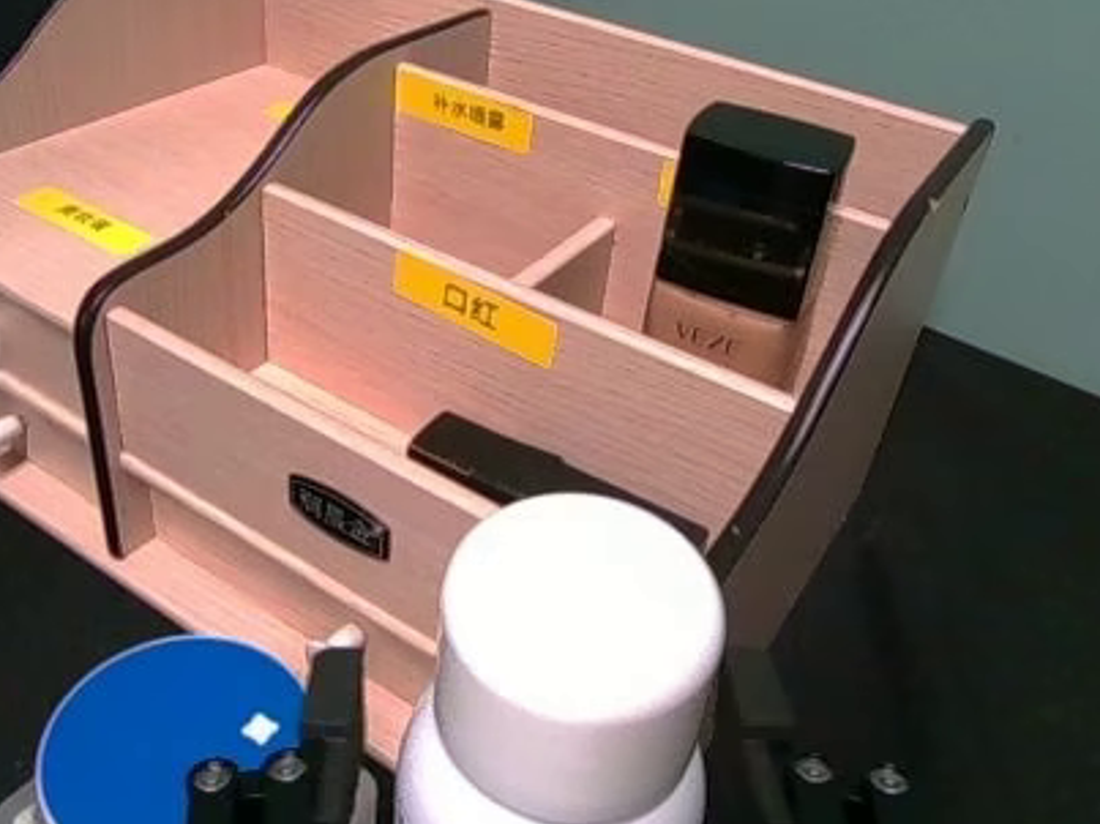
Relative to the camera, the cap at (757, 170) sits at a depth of 24.5 cm.
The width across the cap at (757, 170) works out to 3.5 cm.
